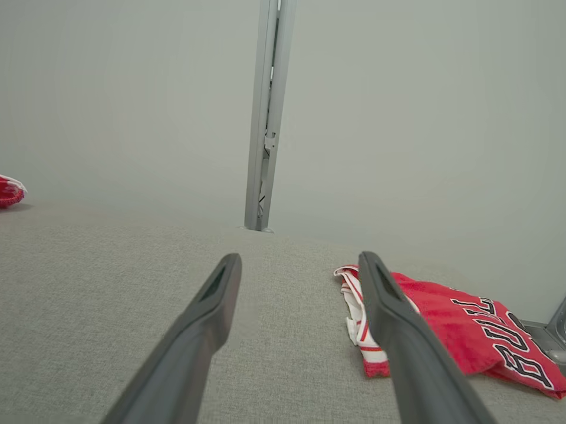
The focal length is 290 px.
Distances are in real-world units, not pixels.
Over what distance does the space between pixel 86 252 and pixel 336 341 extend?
1.060ft

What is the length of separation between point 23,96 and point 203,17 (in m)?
0.507

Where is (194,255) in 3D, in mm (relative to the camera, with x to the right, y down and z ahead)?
(-121, 59, 400)

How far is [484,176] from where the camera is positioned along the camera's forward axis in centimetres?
74.9

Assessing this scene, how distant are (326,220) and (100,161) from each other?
2.089ft

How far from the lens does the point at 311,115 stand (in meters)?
0.742

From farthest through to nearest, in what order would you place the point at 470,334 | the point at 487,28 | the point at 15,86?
the point at 15,86, the point at 487,28, the point at 470,334

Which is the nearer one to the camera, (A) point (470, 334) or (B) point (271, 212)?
(A) point (470, 334)

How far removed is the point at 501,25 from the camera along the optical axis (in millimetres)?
641

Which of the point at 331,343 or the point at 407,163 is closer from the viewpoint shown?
the point at 331,343

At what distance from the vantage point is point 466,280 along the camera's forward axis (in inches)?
19.26

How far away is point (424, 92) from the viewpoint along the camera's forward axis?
0.700 meters

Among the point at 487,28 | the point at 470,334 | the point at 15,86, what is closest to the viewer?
the point at 470,334

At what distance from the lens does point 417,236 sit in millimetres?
820

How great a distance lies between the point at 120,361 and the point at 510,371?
0.354 meters

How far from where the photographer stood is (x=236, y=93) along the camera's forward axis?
0.735 meters

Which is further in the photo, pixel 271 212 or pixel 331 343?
pixel 271 212

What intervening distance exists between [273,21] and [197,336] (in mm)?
766

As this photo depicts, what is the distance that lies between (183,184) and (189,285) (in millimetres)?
537

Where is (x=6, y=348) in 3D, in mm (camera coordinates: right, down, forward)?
(-225, 110, 227)

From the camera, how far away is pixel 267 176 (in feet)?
2.637

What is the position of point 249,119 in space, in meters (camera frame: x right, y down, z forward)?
(-0.085, -0.230, 0.753)

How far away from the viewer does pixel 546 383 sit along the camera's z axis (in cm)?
25.4
